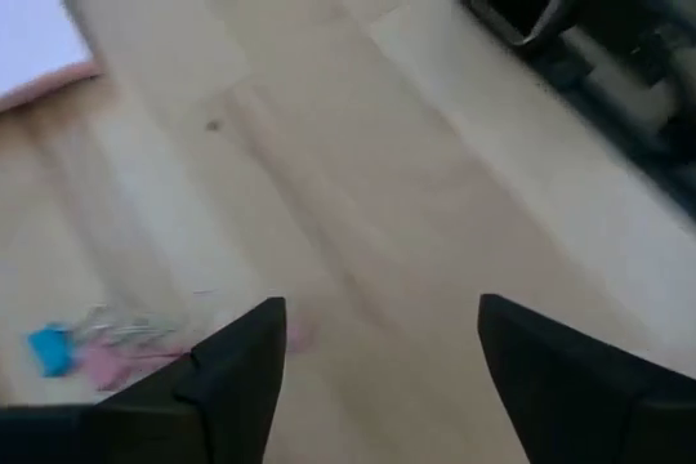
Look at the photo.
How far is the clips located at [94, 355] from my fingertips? About 9.7 centimetres.
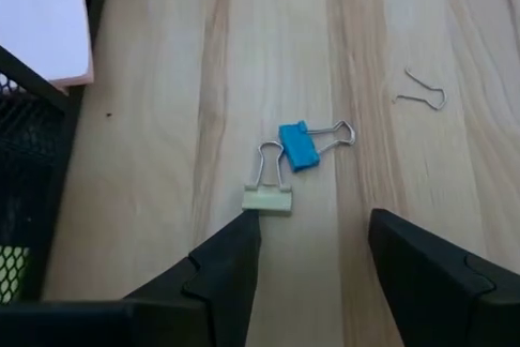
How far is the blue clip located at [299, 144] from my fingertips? About 2.6 centimetres.
